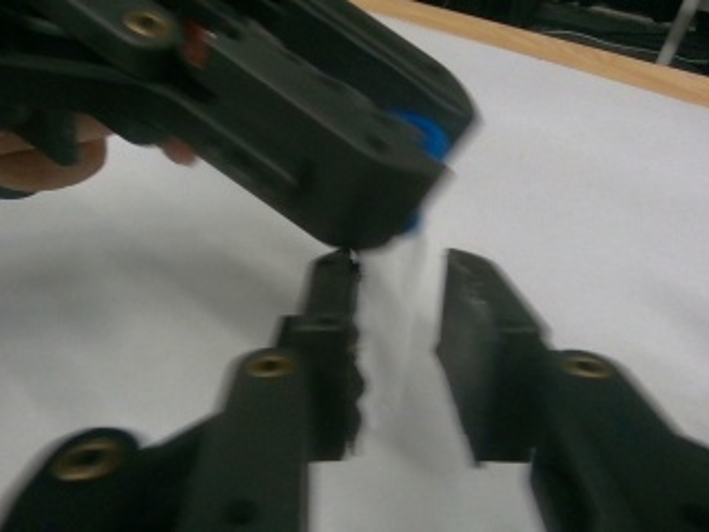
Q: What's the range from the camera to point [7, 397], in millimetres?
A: approx. 229 mm
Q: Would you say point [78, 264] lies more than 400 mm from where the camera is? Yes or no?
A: no
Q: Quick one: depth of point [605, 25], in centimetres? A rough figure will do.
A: approx. 186 cm
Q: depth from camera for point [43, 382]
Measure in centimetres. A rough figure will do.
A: approx. 23 cm
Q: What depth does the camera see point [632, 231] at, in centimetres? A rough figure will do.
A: approx. 29 cm
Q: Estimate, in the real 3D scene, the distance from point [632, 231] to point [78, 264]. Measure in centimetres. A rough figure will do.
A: approx. 34 cm
